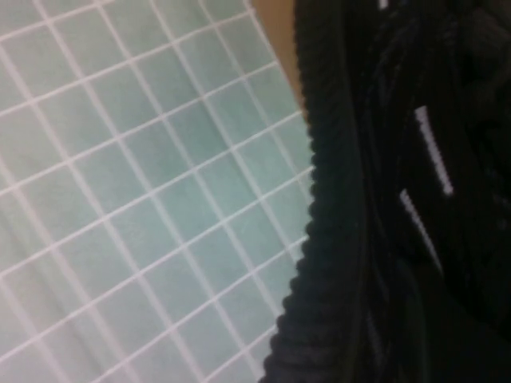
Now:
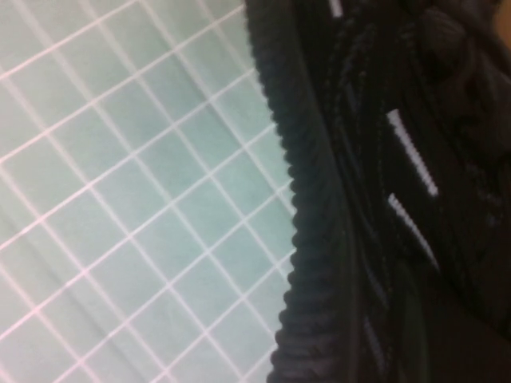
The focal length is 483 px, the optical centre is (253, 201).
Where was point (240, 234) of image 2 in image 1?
[248, 281]
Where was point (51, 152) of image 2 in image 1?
[73, 180]
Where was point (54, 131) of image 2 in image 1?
[79, 160]
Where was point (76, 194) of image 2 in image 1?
[92, 224]
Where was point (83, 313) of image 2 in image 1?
[83, 346]
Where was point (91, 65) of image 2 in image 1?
[123, 100]
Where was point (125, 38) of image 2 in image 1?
[159, 77]
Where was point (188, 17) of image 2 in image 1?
[221, 64]
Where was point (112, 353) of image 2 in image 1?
out of view
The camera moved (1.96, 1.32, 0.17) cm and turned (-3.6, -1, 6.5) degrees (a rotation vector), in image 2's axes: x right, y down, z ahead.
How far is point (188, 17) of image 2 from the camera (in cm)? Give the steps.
Match in image 1: (221, 64)
Lens distortion: small
With the camera's turn undone = (221, 64) rotated by (3.6, 1, -6.5) degrees = (212, 35)
Disparity in x = 212 - 188 = 24 px
Pixels from centre = 212 - 253 = -41 px
Depth = (focal length * move right - pixels from centre * move ahead) / disparity = (483 * 1.96 - (-41) * 0.17) / 24 = (946.68 - (-6.97)) / 24 = 953.65 / 24 = 39.7 cm
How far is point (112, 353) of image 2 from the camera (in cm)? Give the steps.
Match in image 1: out of view, so can't triangulate
Depth by eye ~ 36.3 cm
